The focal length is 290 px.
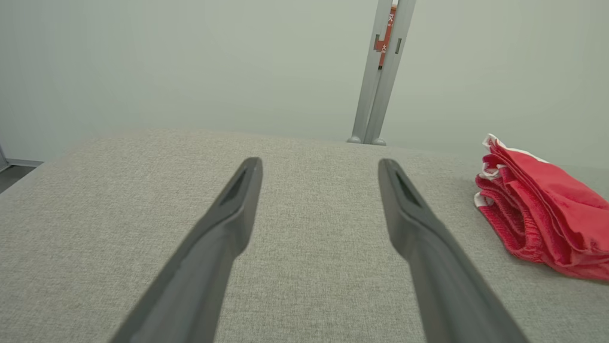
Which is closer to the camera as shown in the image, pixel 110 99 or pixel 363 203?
pixel 363 203

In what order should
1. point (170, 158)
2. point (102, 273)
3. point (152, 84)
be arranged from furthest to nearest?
point (152, 84)
point (170, 158)
point (102, 273)

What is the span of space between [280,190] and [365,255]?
0.386ft

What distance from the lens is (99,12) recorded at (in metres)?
0.62

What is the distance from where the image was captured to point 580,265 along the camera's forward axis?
9.98 inches

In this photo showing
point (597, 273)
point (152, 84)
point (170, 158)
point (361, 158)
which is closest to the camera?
point (597, 273)

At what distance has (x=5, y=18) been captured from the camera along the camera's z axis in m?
0.62

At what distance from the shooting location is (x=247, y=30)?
64.1 centimetres

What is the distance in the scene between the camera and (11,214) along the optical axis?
282mm

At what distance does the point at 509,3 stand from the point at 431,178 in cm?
53.0

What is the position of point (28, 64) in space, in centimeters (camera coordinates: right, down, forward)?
(-67.2, -25.9, 68.1)

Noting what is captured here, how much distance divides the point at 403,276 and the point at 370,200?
98 mm

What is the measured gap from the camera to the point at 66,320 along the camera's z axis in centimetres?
20.1

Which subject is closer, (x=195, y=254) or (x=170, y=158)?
(x=195, y=254)

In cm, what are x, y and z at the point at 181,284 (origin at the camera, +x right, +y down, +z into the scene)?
(-2.6, 2.4, 6.4)

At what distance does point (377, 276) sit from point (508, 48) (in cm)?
70.3

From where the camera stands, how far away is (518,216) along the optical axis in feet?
0.98

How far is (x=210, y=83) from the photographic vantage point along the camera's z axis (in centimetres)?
70.8

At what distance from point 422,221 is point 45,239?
0.32 meters

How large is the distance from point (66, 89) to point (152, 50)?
26.2cm

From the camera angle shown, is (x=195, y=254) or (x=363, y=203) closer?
(x=195, y=254)

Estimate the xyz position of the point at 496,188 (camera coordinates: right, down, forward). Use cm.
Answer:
(21.6, 2.0, 32.2)

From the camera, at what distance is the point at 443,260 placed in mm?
67
